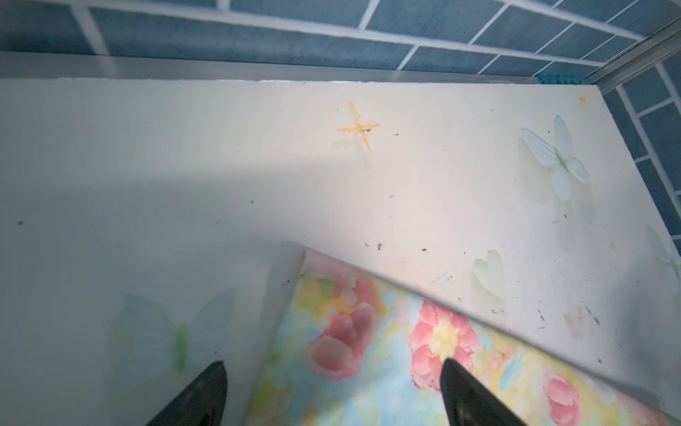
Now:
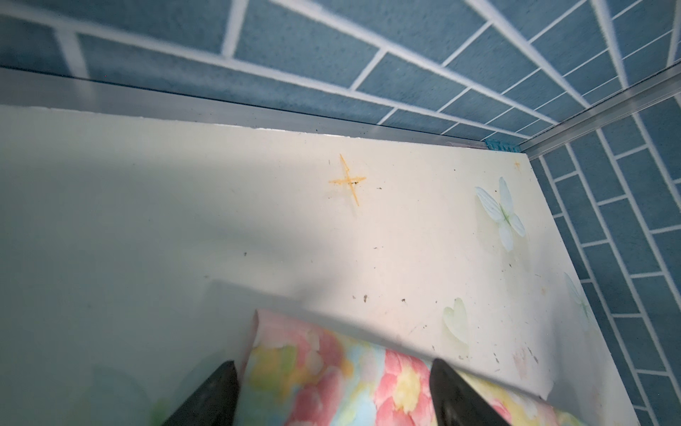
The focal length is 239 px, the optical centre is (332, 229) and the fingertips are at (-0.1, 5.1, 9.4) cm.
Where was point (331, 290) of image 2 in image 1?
[341, 238]
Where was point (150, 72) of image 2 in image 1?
[158, 40]
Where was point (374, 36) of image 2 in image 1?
out of view
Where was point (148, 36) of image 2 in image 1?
[149, 1]
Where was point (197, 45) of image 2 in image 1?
[194, 2]
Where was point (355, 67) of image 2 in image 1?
[360, 1]
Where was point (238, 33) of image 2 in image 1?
out of view
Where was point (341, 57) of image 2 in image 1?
out of view
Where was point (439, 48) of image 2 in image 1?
out of view
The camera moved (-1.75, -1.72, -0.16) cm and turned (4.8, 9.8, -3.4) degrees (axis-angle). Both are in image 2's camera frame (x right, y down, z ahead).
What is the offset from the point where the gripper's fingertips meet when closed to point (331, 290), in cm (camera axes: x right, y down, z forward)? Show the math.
Match in image 1: (341, 238)
Lens distortion: small, but non-square pixels can throw off triangulation
Estimated depth ≈ 13.7 cm
Right of the camera ≈ -0.1 cm
Down from the camera ≈ 3.3 cm
Offset = (right, down, depth) - fingertips = (-0.1, 3.3, 13.7) - (-0.1, 5.1, 9.4) = (0.0, -1.8, 4.3) cm
Between the fingers? no
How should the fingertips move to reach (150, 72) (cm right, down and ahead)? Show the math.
Match in image 1: (158, 40)
Lens distortion: small
With the camera's turn undone = (158, 40) rotated by (-4.8, -9.8, 3.4) degrees = (114, 35)
Disparity in y = 35 - 72 = -37 px
Pixels from centre = 35 - 229 = -194 px
Depth = (focal length · move down - pixels from centre · move ahead) / disparity = (239 · (-1.72) - (-194) · (-0.16)) / (-37) = (-411.08 - 31.04) / (-37) = -442.12 / (-37) = 11.9 cm
Right of the camera ≈ -9.1 cm
Down from the camera ≈ -7.3 cm
Offset = (right, down, depth) - fingertips = (-9.1, -7.3, 11.9) - (-0.1, 5.1, 9.4) = (-9.0, -12.4, 2.5) cm
Between the fingers? no
